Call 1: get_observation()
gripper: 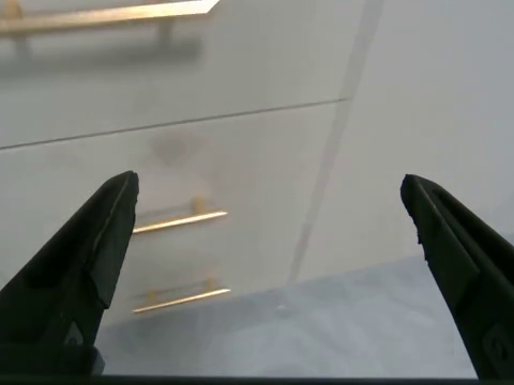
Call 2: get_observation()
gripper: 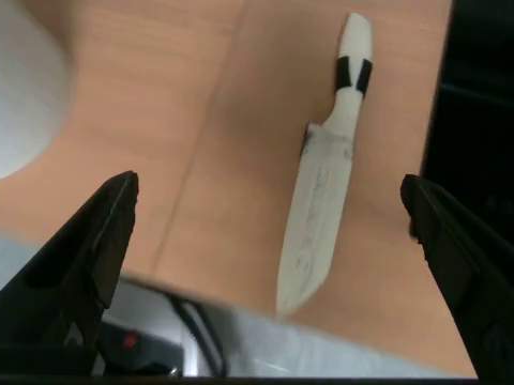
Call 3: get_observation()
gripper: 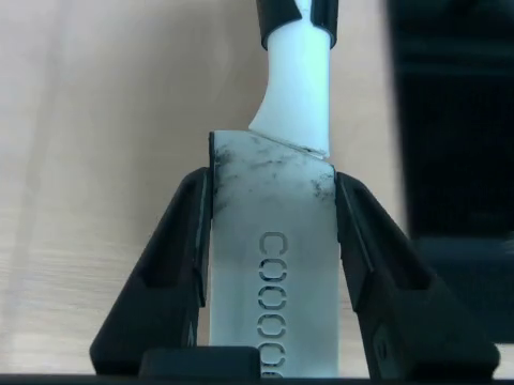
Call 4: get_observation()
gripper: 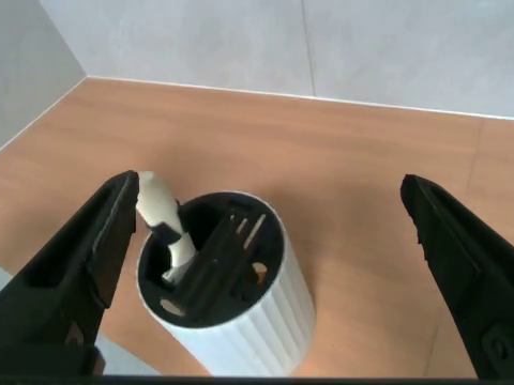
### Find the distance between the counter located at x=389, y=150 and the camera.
About 65.3 cm.

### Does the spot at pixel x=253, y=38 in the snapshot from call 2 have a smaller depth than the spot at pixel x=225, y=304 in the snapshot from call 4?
No.

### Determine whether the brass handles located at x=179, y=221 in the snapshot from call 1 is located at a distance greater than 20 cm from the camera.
Yes.

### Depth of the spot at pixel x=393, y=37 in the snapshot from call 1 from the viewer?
About 35.6 cm.

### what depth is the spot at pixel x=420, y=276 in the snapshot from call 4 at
About 48.8 cm.

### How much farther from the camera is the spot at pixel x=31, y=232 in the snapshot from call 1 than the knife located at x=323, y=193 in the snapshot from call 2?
8.1 cm.

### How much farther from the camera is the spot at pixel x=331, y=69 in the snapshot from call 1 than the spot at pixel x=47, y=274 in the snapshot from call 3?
16.5 cm.

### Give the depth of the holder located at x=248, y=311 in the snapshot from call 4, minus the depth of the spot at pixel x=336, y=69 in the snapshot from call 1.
-7.8 cm.

